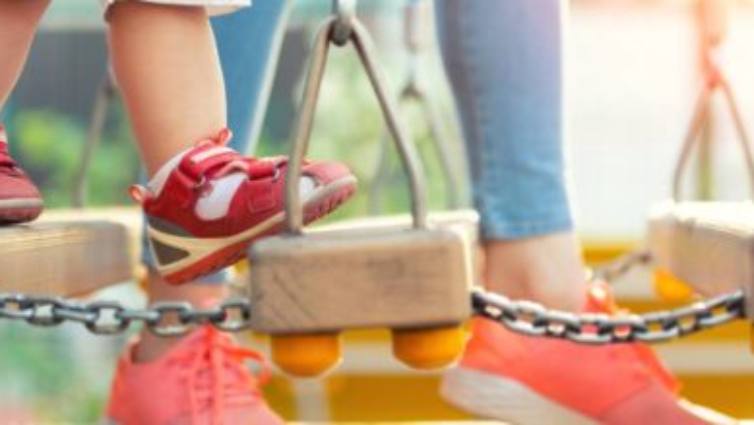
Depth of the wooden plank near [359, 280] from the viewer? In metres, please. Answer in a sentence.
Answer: The distance between the camera and the wooden plank near [359, 280] comes out to 1.7 m.
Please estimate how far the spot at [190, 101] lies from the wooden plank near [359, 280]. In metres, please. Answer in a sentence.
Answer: The segment joining the spot at [190, 101] and the wooden plank near [359, 280] has a length of 0.3 m.
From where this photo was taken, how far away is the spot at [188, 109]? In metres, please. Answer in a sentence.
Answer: In camera coordinates, the spot at [188, 109] has a depth of 2.0 m.
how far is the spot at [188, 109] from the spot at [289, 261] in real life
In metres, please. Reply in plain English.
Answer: Straight-line distance, the spot at [289, 261] to the spot at [188, 109]: 0.3 m.
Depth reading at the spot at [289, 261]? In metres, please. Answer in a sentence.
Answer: Relative to the camera, the spot at [289, 261] sits at a depth of 1.7 m.
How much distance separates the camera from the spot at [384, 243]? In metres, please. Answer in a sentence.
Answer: The depth at the spot at [384, 243] is 1.7 m.
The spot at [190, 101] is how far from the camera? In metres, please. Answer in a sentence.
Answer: The spot at [190, 101] is at a depth of 2.0 m.
